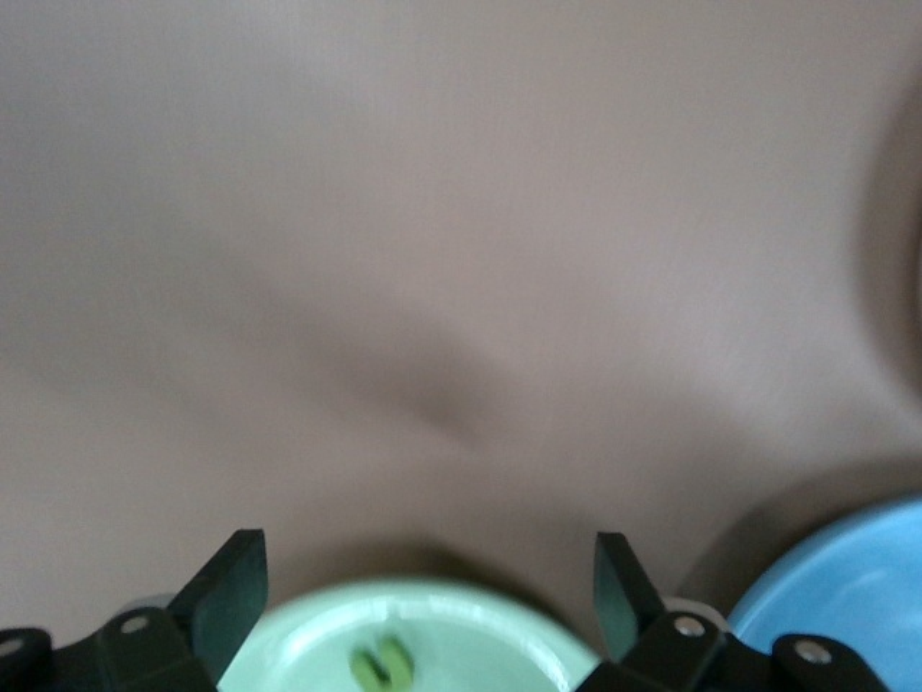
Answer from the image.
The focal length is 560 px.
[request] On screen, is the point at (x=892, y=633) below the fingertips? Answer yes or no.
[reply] Yes
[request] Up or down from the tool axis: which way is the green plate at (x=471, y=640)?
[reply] Down
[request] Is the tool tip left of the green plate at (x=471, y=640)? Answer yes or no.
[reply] Yes
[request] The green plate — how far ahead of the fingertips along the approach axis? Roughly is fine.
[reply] 0.06m
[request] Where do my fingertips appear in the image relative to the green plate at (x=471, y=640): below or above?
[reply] Above
